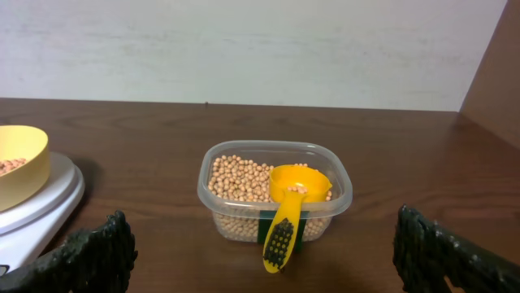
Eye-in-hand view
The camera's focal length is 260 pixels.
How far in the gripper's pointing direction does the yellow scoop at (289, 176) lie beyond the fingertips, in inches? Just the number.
7.6
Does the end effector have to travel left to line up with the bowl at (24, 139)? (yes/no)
Yes.
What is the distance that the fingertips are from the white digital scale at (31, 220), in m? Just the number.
0.288
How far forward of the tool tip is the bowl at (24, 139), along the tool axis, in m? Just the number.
0.209
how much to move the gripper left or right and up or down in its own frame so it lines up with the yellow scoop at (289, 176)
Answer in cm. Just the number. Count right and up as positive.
[3.6, -8.9]
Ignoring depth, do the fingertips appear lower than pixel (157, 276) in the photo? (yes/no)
No.
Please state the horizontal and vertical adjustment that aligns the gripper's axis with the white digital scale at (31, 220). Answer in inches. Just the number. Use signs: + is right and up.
[-9.1, -4.3]
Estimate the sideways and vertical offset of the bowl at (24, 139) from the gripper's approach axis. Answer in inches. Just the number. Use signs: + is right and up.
[-10.8, -2.0]
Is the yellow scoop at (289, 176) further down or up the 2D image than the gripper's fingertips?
Up.
